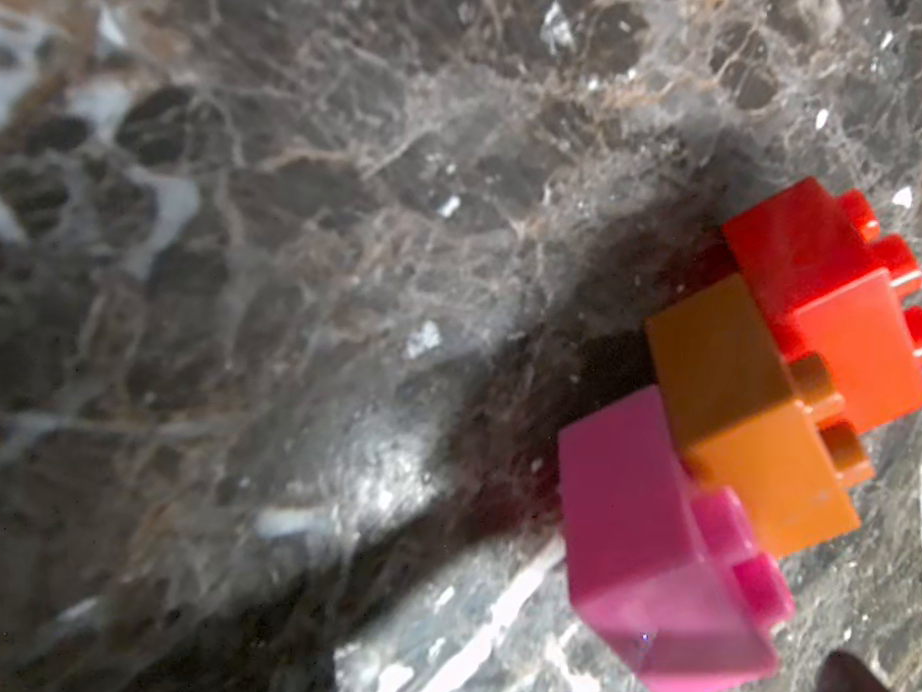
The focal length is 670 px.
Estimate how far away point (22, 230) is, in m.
0.071
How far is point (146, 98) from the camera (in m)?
0.075
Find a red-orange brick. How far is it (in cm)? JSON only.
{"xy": [832, 301], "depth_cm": 10.4}
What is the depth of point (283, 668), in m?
0.094
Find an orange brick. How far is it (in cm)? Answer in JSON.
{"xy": [749, 436], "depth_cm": 9.6}
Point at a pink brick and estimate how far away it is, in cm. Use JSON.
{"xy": [654, 583], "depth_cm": 8.8}
